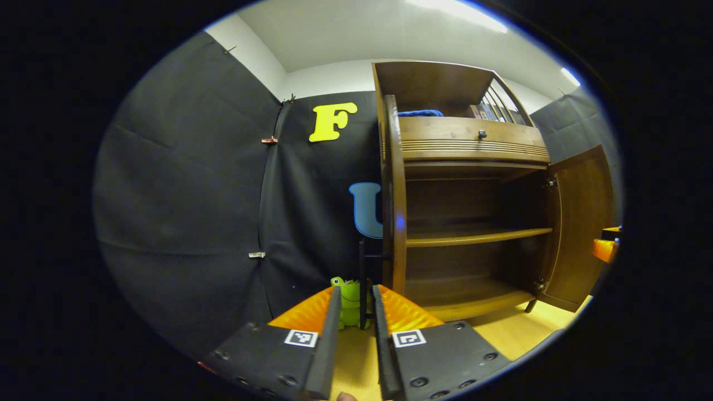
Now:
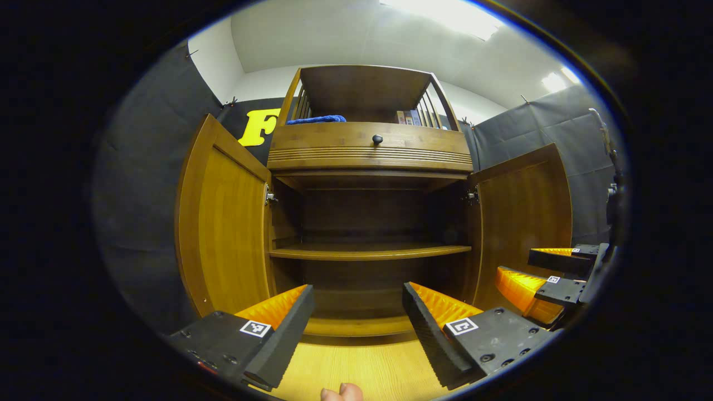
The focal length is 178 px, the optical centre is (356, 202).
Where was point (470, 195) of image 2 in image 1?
[550, 183]
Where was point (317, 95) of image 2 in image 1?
[393, 89]
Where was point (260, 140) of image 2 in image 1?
[336, 134]
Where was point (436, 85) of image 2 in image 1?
[501, 82]
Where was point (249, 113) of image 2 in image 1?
[316, 109]
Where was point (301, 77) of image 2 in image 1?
[377, 72]
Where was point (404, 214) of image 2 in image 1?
[486, 203]
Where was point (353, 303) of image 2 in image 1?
[443, 291]
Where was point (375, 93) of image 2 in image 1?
[446, 87]
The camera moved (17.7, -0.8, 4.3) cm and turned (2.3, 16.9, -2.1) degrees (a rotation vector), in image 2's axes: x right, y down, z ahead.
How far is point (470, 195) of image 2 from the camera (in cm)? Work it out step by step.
Same point in image 1: (550, 183)
Lens distortion: too large to triangulate
Estimated depth ≈ 41.6 cm
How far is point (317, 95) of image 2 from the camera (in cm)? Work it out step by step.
Same point in image 1: (393, 89)
Lens distortion: too large to triangulate
Estimated depth ≈ 72.7 cm
